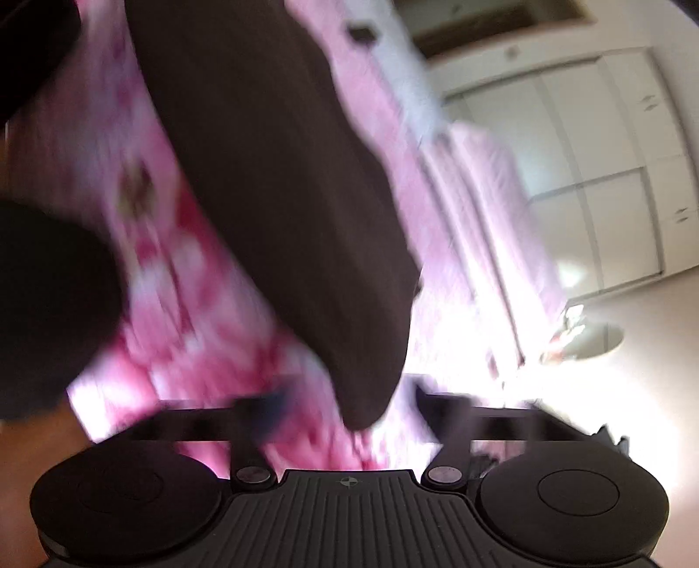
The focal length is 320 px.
Query: Work out how far the surface at (546, 224) is from the camera's viewpoint. Round it.
Result: 7 feet
Query: From this vantage point, how far off is the surface at (583, 159)? Round it.
Result: 6 feet
Query: Distance of the surface at (579, 79) from the lens? Round it.
Result: 5 feet
Query: From the camera's point of view, which is nearer: the surface at (614, 254) or the surface at (574, 538)?
Result: The surface at (574, 538)
Query: Now determine: the surface at (551, 124) or the surface at (574, 275), which is farther from the camera?
Result: The surface at (574, 275)
Query: Checking: how far is the surface at (614, 254) from the surface at (579, 79)? Round it.
Result: 5 feet
